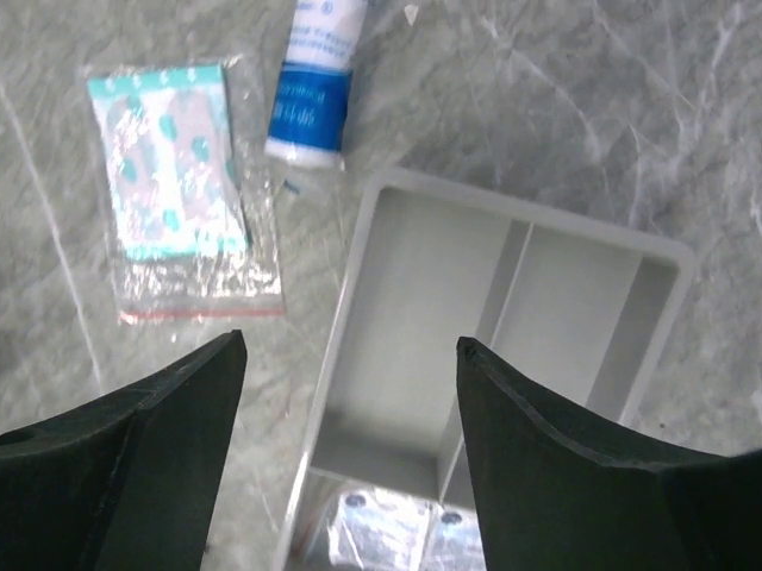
To line the gripper up with the grey divided tray located at <478, 264>, it needs to move 6.1 centimetres to the right.
Depth-wise, along the approach, the grey divided tray located at <478, 264> lies in front of the fingers by 9.0 centimetres.
